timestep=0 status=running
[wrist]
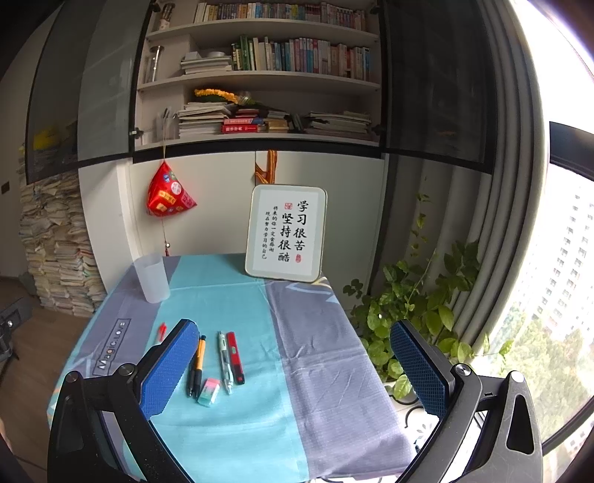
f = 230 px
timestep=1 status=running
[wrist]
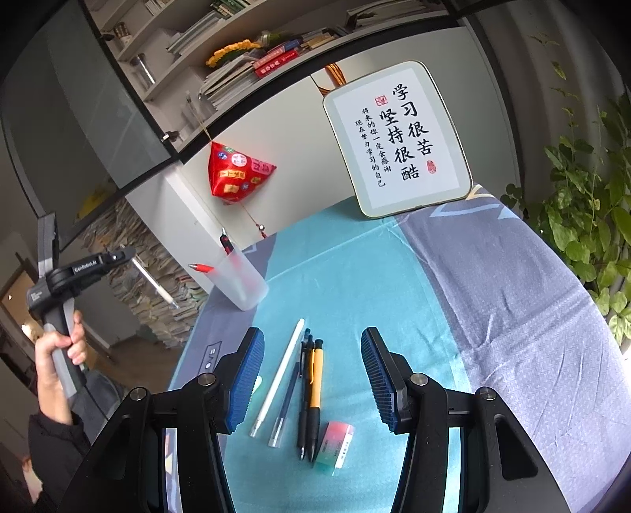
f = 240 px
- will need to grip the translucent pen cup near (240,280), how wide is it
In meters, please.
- 0.065 metres
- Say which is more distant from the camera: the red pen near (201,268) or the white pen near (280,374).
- the red pen
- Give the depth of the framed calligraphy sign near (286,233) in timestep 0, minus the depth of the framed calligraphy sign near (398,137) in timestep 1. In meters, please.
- 0.247 metres
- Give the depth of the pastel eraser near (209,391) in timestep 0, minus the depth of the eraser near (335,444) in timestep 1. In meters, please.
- 0.115 metres
